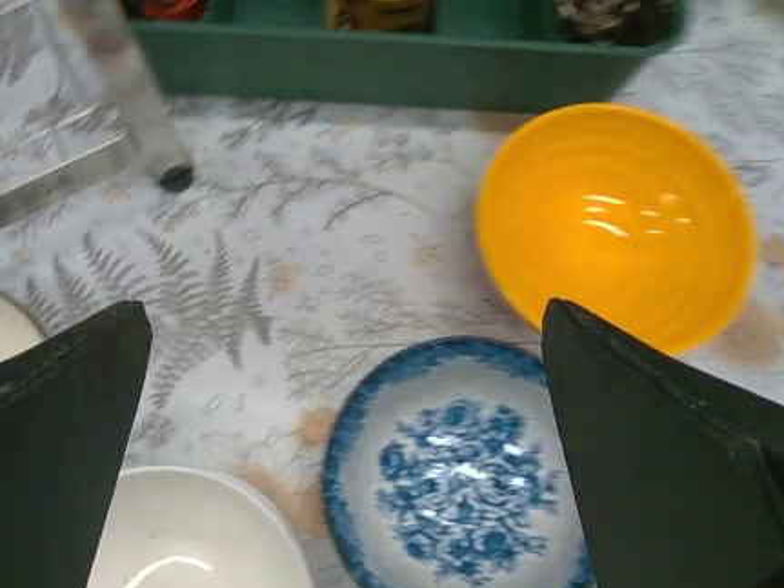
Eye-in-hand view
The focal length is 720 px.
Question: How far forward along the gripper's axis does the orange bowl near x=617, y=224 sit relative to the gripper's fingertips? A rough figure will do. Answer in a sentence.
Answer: Only counting the approach direction, the orange bowl near x=617, y=224 is forward of the fingertip plane by 0.15 m.

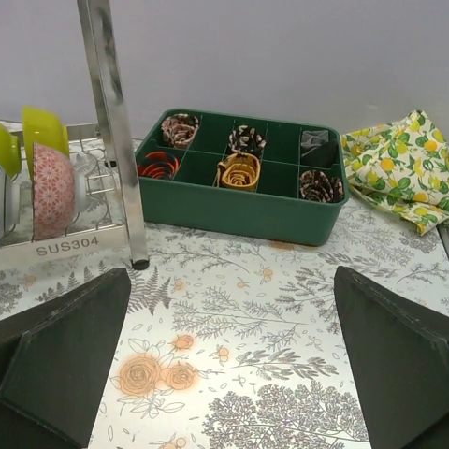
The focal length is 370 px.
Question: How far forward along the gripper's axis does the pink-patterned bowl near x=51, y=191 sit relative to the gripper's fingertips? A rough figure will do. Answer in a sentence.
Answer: Only counting the approach direction, the pink-patterned bowl near x=51, y=191 is forward of the fingertip plane by 0.21 m.

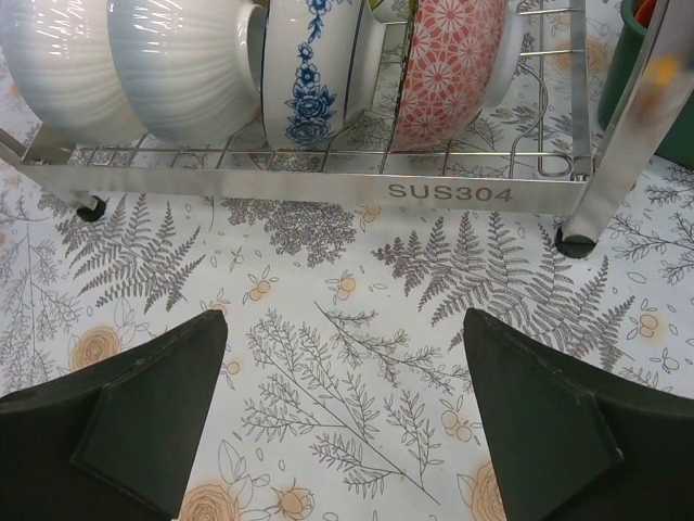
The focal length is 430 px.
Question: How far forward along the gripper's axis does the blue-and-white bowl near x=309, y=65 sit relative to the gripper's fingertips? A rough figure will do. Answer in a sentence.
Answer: Only counting the approach direction, the blue-and-white bowl near x=309, y=65 is forward of the fingertip plane by 0.13 m.

